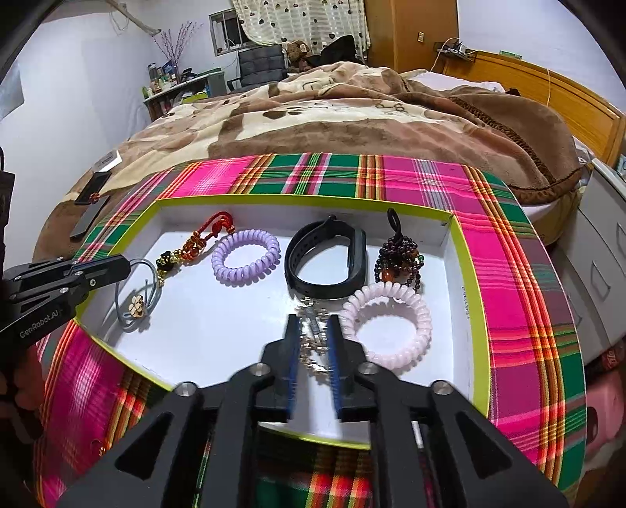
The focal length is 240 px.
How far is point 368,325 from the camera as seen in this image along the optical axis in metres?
0.138

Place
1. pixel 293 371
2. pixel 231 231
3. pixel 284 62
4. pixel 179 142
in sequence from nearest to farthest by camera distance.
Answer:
1. pixel 293 371
2. pixel 231 231
3. pixel 179 142
4. pixel 284 62

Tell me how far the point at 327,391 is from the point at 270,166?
266mm

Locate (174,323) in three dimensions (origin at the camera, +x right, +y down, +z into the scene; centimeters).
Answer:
(-9.9, 4.5, 15.0)

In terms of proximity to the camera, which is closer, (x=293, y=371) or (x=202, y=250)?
(x=293, y=371)

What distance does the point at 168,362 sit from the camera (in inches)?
5.10

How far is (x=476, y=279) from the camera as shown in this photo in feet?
0.371

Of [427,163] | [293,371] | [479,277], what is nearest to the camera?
[293,371]

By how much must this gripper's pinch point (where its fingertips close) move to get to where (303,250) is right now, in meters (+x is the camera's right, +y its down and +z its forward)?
(-0.007, -0.045, 0.043)

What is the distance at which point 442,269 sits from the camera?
159 mm

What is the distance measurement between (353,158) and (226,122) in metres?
0.570

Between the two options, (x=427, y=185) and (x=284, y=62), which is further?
(x=284, y=62)

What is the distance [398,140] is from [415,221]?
0.402 metres

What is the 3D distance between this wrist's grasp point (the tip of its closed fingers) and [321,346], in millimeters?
11

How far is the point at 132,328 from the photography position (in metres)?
0.148

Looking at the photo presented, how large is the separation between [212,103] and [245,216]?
4.391ft

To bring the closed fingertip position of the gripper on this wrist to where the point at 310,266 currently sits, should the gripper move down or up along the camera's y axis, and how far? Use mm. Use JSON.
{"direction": "up", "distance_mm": 33}

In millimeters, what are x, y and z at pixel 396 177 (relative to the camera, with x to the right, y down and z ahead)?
(95, -94, 247)

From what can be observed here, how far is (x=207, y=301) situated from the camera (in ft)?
0.525

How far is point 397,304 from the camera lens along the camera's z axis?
0.144m

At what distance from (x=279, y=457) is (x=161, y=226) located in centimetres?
23.9

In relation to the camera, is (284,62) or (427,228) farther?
(284,62)

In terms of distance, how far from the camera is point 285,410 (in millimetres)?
62

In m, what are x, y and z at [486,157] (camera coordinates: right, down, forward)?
(0.391, -0.233, 0.394)

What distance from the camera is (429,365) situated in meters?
0.116

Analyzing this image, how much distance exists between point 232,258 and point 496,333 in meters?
0.203

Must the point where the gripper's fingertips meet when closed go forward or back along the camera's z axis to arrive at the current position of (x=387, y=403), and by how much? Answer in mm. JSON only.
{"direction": "back", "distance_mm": 70}
